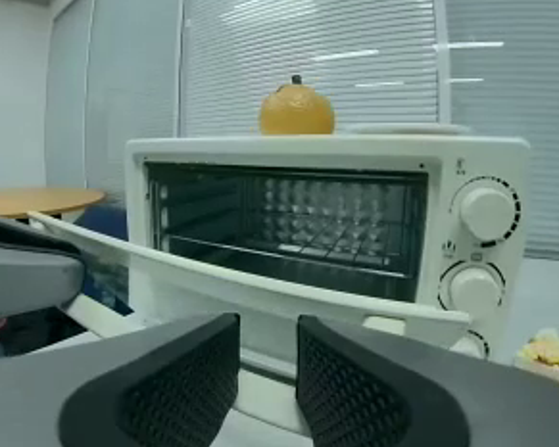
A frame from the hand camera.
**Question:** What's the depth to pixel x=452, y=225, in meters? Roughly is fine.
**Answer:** 0.20 meters from the camera.

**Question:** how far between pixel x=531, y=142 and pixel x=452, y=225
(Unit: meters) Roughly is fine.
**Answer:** Roughly 0.68 meters.

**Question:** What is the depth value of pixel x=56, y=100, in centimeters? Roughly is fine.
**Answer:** Somewhere near 198 centimeters.

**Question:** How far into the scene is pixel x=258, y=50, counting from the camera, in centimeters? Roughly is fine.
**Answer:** The camera is 94 centimeters from pixel x=258, y=50.

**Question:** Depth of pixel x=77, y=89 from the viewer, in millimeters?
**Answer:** About 1721 millimeters from the camera.

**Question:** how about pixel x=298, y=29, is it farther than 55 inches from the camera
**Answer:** no

